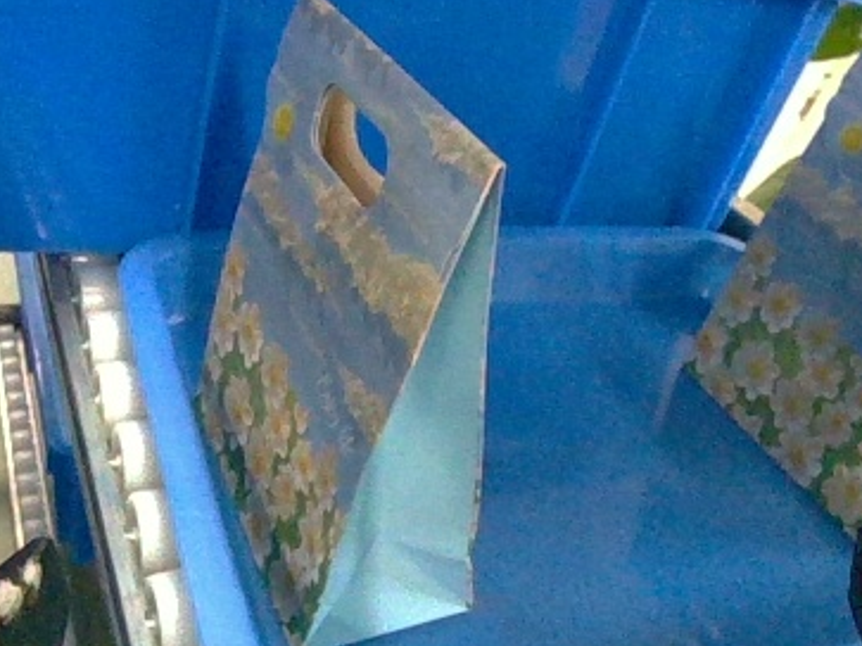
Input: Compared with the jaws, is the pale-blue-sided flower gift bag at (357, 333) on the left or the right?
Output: The pale-blue-sided flower gift bag at (357, 333)? left.
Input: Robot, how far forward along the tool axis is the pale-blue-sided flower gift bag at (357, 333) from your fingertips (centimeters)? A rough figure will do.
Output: Something like 14 centimetres.
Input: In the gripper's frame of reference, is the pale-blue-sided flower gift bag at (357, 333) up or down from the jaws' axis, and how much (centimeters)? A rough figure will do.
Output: It's 5 centimetres down in the gripper's frame.
